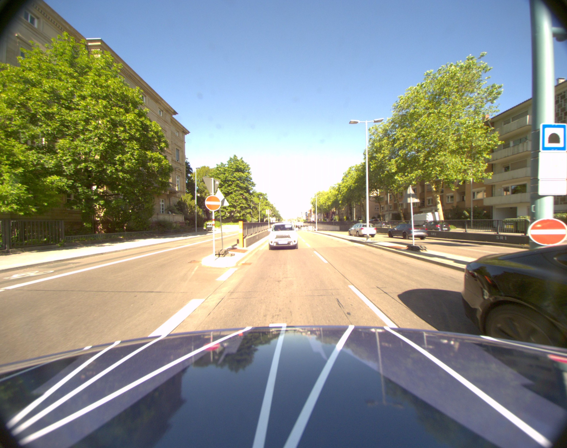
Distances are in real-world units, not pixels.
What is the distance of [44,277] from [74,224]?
42.8ft

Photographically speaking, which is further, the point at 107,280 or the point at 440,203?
the point at 440,203

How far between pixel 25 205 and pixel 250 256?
10.3 metres

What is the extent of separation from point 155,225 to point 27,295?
17.0 metres

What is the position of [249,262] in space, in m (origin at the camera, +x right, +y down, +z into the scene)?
(-1.57, 1.64, 9.00)

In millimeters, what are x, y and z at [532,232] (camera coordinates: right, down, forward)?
(5507, 140, 4423)

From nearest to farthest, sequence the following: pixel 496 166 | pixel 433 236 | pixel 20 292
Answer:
1. pixel 20 292
2. pixel 433 236
3. pixel 496 166

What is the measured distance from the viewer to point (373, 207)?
67824 mm

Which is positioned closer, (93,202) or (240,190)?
(93,202)

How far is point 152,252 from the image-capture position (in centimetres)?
1118

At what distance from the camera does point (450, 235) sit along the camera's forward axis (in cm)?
1728

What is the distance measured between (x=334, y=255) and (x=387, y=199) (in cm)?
5324

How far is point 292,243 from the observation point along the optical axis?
12.4 m

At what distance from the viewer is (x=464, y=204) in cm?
3083

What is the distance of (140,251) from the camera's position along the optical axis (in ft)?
37.8

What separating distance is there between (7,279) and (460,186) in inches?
1772

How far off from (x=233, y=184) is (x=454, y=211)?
37.1 meters

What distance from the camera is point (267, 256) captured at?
34.7 ft

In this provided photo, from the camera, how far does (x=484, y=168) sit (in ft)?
74.8

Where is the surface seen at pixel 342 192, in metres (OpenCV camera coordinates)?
(15.81, -9.20, 53.93)

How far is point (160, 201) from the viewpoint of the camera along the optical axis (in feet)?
79.8

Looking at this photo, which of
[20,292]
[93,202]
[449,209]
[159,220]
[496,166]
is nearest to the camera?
[20,292]

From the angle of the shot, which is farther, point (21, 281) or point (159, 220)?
point (159, 220)
